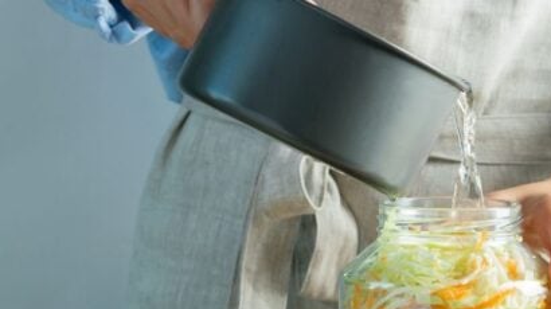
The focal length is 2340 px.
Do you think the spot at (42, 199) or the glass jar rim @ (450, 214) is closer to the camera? It looks like the glass jar rim @ (450, 214) is nearer.
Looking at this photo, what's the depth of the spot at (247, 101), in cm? 148.8 cm.
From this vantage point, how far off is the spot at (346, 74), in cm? Looks like 147.1 cm.
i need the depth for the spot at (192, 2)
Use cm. 175.4 cm from the camera.
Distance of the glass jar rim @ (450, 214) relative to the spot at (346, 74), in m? Approximately 0.148 m.
